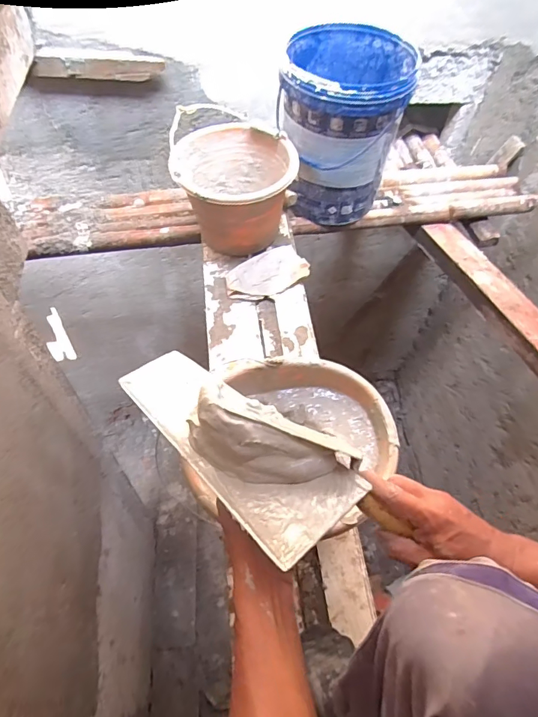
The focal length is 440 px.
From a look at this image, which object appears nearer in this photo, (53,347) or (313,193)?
(313,193)

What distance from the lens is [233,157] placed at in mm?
1013

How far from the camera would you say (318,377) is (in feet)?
2.130

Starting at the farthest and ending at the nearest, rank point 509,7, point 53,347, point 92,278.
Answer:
point 53,347 > point 92,278 > point 509,7

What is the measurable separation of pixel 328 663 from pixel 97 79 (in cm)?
138.5

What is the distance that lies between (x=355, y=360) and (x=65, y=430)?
1.665 m

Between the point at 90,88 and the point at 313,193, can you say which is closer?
the point at 313,193

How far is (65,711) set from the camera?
3.066ft

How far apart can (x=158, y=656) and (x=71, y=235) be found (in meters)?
1.673

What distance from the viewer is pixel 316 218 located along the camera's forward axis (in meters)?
1.119

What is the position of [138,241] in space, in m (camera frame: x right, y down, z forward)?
(-0.321, -0.289, 1.079)

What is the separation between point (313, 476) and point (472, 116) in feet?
4.492

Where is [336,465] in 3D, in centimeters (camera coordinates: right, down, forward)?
(6.4, 10.1, 41.3)

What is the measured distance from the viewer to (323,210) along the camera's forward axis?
110.0cm

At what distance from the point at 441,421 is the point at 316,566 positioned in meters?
1.605

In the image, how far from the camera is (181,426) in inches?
17.88

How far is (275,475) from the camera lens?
0.394 m

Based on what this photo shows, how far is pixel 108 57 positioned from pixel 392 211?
0.819 metres

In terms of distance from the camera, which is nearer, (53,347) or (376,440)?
(376,440)

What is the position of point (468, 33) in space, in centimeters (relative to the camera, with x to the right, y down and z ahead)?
(58.5, -95.1, 128.6)

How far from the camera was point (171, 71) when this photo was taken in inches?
46.12

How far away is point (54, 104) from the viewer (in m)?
1.201

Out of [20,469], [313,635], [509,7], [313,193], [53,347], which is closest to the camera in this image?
[313,635]
